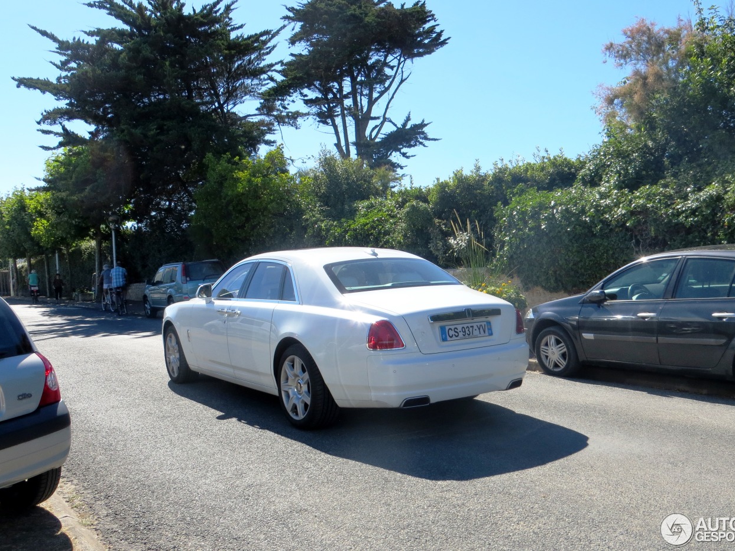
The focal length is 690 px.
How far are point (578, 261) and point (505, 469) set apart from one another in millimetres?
8398

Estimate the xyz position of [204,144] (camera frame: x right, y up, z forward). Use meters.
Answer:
(-6.31, 5.06, 26.54)

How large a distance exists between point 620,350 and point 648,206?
16.1 feet

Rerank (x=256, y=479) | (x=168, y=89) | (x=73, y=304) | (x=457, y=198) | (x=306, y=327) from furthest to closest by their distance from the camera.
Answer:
(x=73, y=304) → (x=168, y=89) → (x=457, y=198) → (x=306, y=327) → (x=256, y=479)

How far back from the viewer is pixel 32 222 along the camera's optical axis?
1619 inches

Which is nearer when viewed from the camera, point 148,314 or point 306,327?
point 306,327

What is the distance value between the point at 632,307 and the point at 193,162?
22.7m

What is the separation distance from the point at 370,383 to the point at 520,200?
905 cm

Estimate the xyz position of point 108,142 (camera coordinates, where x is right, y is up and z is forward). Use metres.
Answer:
(-10.10, 5.18, 26.78)

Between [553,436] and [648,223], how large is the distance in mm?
7253

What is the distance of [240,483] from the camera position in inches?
183

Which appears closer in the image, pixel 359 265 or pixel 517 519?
pixel 517 519

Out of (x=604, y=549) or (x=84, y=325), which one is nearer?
(x=604, y=549)

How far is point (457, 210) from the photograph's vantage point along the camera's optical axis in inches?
686

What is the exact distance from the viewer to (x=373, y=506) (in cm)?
415

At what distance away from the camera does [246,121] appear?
98.2ft

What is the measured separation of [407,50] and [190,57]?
33.8 ft

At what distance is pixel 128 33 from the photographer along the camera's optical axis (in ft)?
92.5

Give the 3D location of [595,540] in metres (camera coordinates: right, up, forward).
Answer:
(1.18, -1.37, 3.55)

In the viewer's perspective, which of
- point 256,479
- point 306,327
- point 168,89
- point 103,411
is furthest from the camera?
point 168,89

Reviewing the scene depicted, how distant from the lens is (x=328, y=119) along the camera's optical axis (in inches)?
1335

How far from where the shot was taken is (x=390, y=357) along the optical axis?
524 centimetres

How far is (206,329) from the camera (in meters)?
7.43
